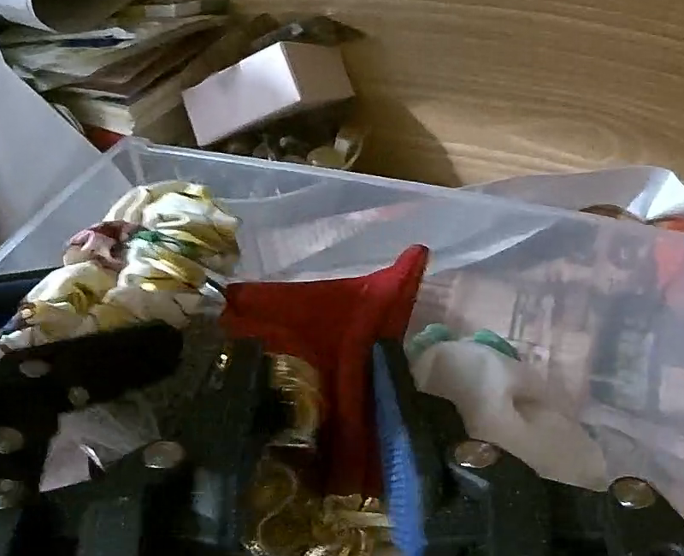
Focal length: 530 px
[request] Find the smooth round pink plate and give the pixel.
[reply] Not in this picture
[request] Give the pixel coordinates of a red pouch.
[reply] (337, 320)
[request] Quick one: depth of the small white box? A rough figure will do. Write numbers in words.
[reply] Twenty-five centimetres
[request] Can the camera see the bin right now?
[reply] Yes
[request] How far does the spot at pixel (270, 62) lie from the point of view of this shot? A rough figure will do. Write numbers in words.
[reply] Twenty-five centimetres
